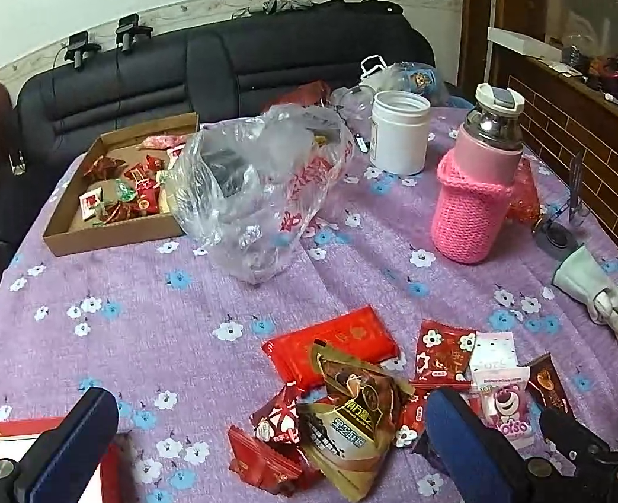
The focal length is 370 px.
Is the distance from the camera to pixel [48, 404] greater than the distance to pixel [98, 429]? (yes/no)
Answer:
yes
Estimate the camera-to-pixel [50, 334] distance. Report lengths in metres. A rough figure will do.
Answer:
0.32 metres
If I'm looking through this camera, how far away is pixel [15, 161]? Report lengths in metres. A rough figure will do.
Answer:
1.17 metres
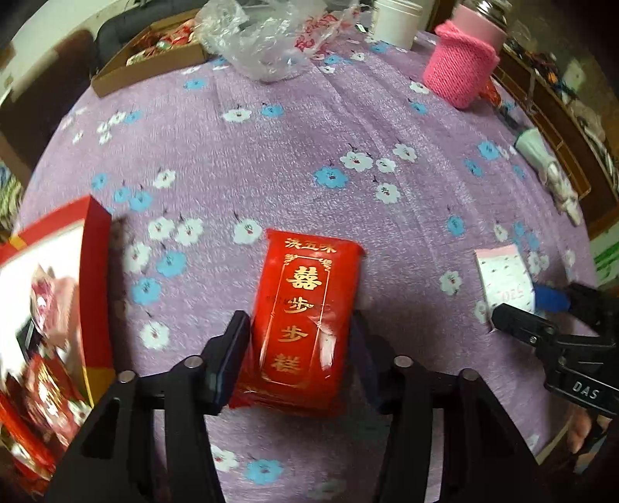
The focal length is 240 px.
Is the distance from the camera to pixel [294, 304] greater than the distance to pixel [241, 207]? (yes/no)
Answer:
no
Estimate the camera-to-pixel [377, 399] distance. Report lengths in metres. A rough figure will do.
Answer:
0.06 metres
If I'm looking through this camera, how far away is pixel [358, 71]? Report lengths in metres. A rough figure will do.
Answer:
0.21 metres
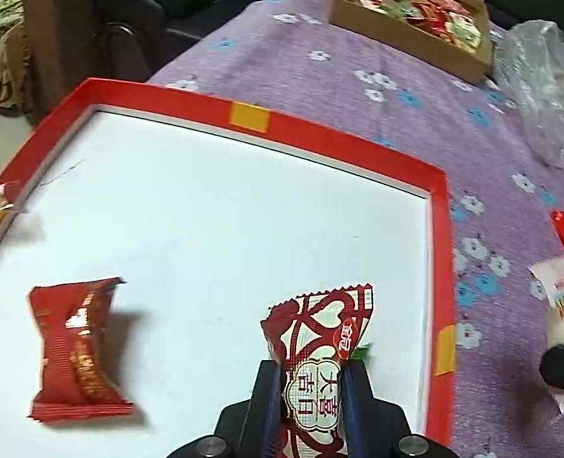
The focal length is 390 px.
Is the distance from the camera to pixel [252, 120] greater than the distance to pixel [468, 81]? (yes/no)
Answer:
no
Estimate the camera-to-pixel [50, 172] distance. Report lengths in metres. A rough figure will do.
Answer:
0.22 metres
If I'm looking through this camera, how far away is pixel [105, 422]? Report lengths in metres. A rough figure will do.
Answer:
0.14 metres
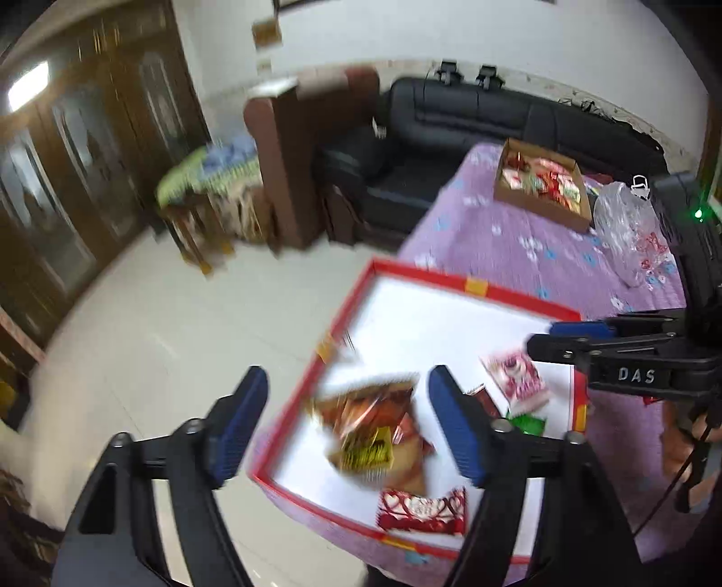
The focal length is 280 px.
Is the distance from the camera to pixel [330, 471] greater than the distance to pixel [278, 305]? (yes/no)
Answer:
no
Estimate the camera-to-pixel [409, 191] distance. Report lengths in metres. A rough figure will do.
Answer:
1.17 metres
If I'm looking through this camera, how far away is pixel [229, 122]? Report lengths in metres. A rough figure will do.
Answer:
2.29 metres
